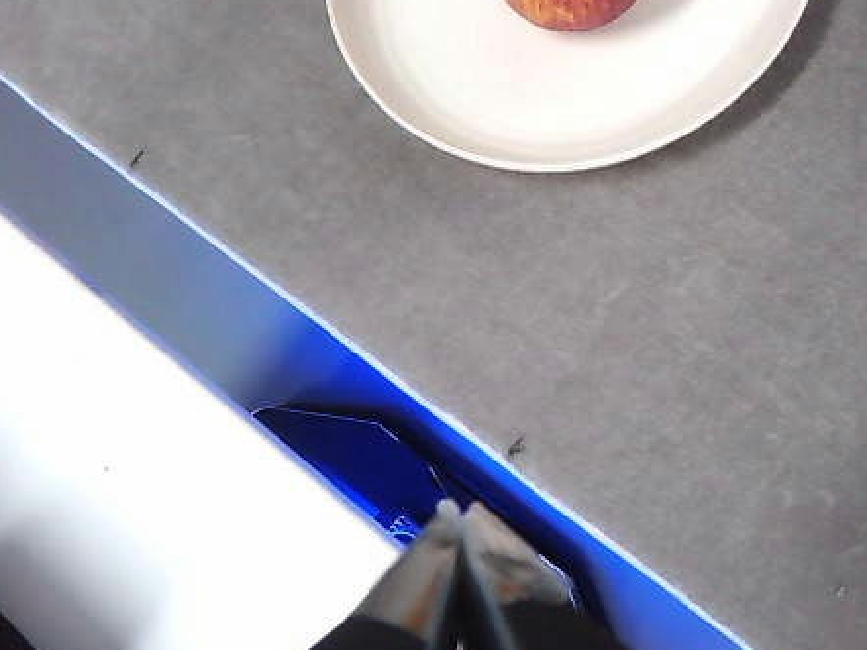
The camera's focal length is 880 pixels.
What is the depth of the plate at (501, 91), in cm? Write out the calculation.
True size ≈ 18.3 cm
Edge pixels: (334, 33), (791, 33)
Size in the image = 791 - 334 = 457 px
Distance from the camera = focal length * true size / size in the image = 880 * 18.3 / 457 = 35.2 cm
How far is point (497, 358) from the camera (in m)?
0.358
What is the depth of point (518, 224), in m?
0.367
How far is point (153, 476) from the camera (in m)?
0.369
